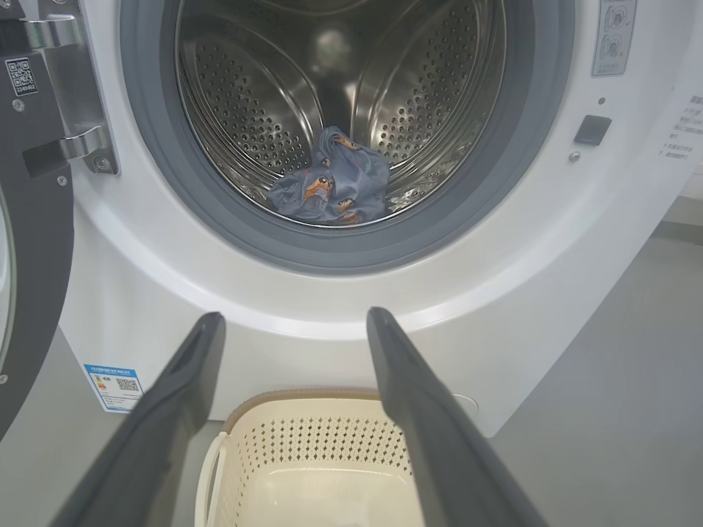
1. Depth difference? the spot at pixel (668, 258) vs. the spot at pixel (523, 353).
Roughly 70.1 centimeters farther from the camera.
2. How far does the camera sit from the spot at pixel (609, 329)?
Roughly 82.2 centimeters.
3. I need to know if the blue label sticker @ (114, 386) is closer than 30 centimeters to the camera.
No.
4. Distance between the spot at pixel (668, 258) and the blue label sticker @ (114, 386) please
Close to 142.9 centimeters.
